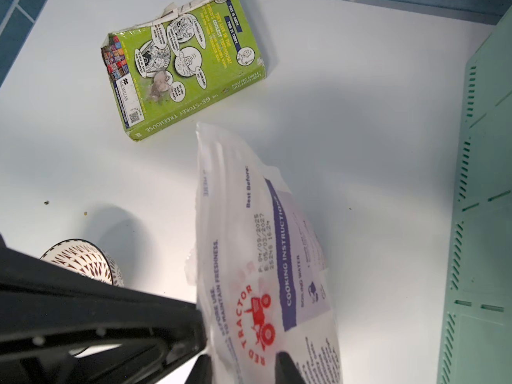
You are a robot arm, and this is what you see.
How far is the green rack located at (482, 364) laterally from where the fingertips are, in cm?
Right: 18.1 cm
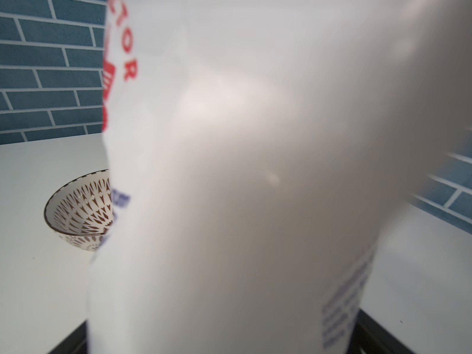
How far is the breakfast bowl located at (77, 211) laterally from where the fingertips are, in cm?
Left: 17.2 cm
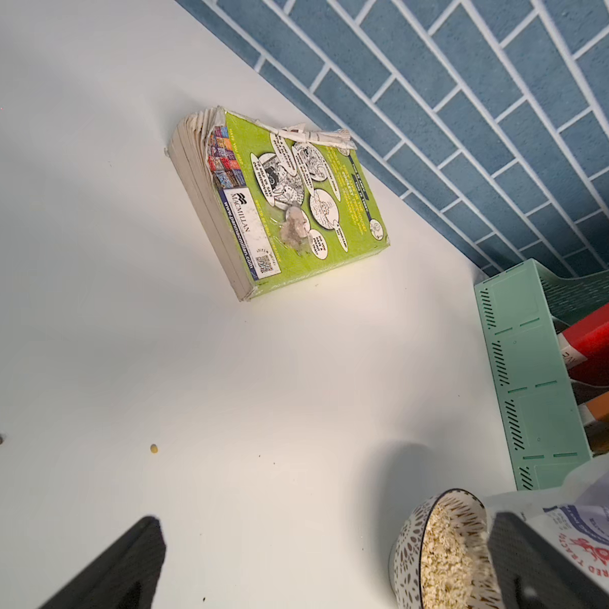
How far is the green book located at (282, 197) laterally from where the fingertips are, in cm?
Left: 3.6 cm
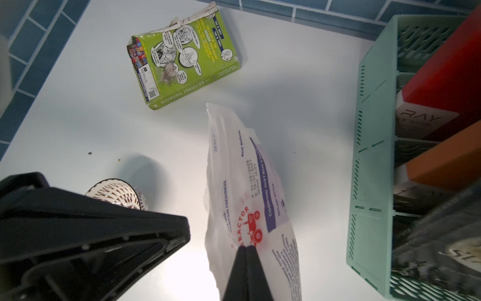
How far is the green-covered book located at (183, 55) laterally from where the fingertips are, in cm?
Left: 11.5 cm
